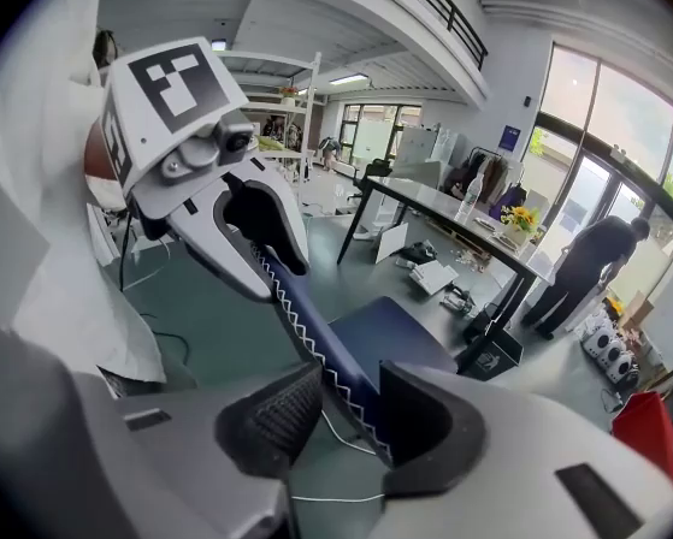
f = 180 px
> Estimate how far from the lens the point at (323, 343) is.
Around 0.11 m
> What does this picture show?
My gripper and a second gripper are both holding a dark blue strip with a white zigzag edge in a cluttered indoor workspace.
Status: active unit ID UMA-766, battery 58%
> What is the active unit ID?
UMA-766
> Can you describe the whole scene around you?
I'm in a bright, high-ceilinged room with a green floor, large windows and a long table holding a bottle and yellow flowers. Two grippers hold a dark blue item in the foreground, and assorted objects lie on the floor near the table. A person in dark clothes is bending over on the right.
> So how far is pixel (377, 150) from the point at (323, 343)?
Around 6.08 m
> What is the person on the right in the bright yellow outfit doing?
Bending over, but the clothes are dark, not yellow.
